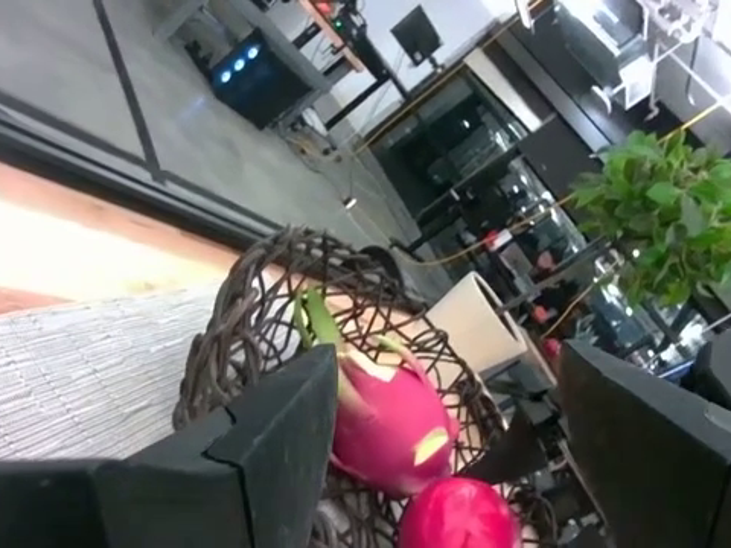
What depth would a depth sensor at the camera report for the surface at (52, 396)?
=> 24 centimetres
How far into the scene is the surface at (396, 31), counting from the camera?
=> 351 centimetres
Taking 290 centimetres as the threshold, is the surface at (644, 37) beyond it from the camera? (yes/no)
=> yes
Distance from camera: which is greater, the surface at (197, 344) or the surface at (719, 102)?
=> the surface at (719, 102)
